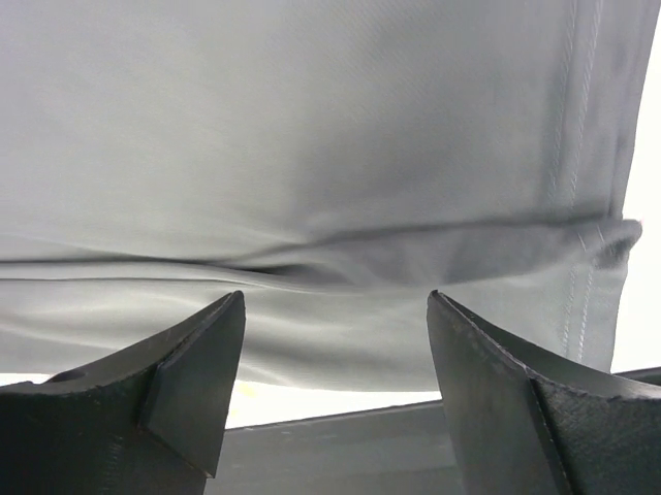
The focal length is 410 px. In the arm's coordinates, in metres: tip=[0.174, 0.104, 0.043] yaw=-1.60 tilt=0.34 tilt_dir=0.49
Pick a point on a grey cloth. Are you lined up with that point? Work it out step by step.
Grey cloth: at (336, 160)
Spot straight below the gripper: (350, 246)
Error right in the picture ≈ -0.006 m
Error up in the picture ≈ 0.041 m
Picture right, in the arm's axes = (cos(yaw), sin(yaw)) = (cos(-1.60), sin(-1.60)) = (-0.029, -1.000)
Picture up, in the arm's axes = (-sin(yaw), cos(yaw)) = (1.000, -0.029)
Move = error right * picture right + error up * picture up = -0.006 * (-0.029, -1.000) + 0.041 * (1.000, -0.029) = (0.041, 0.005) m
New position = tip + move = (0.174, 0.104) + (0.041, 0.005) = (0.215, 0.109) m
Length of the move = sqrt(0.041^2 + 0.005^2) = 0.041 m
Lined up (within 0.02 m)? 0.041 >= 0.02, so no
